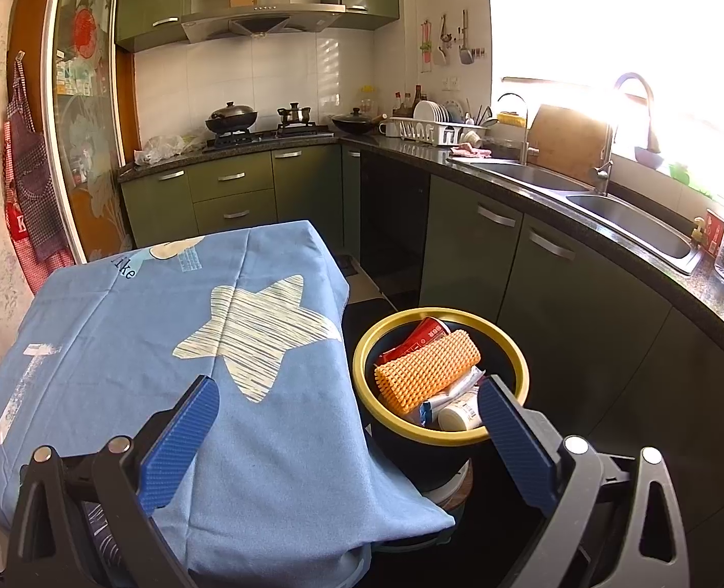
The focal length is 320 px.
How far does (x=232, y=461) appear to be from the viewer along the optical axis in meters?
0.222

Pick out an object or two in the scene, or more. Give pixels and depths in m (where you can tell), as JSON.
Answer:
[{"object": "sink", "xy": [626, 218]}, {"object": "orange mesh roll", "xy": [427, 376]}, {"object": "white bottle", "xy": [460, 414], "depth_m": 0.323}, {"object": "red packet", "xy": [419, 337], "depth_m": 0.417}, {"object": "yellow-rimmed dark trash bin", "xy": [369, 339], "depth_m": 0.426}]

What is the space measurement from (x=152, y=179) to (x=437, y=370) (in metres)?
1.682

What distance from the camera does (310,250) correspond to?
21.20 inches

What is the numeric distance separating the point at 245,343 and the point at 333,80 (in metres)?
2.166

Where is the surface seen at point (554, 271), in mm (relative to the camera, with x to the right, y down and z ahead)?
(420, -49, 593)

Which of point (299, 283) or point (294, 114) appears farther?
point (294, 114)

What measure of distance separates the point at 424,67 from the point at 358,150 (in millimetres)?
783

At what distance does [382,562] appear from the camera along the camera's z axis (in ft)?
1.978

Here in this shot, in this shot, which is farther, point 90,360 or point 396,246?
point 396,246

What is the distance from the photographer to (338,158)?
1.668 m

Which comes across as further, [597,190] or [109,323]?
[597,190]

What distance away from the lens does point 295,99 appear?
1831 mm

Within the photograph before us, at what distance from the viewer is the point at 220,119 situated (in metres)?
1.428

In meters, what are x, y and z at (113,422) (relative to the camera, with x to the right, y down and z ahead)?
(-0.258, 0.136, 0.232)

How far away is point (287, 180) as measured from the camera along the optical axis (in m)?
1.628

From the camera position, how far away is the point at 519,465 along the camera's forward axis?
74mm

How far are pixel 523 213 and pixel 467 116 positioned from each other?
0.945m
